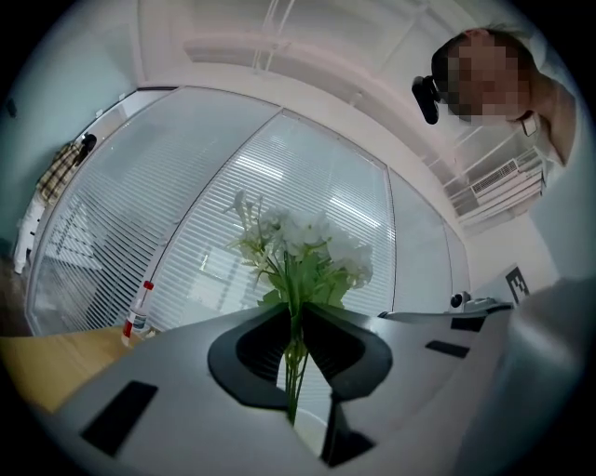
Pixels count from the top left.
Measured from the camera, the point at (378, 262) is 686 mm away.
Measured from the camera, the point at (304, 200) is 668 mm away.
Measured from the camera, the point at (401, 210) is 925 mm away.
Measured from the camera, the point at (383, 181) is 999 mm away.
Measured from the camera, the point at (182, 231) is 446 mm away.
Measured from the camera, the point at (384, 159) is 1101 mm away.
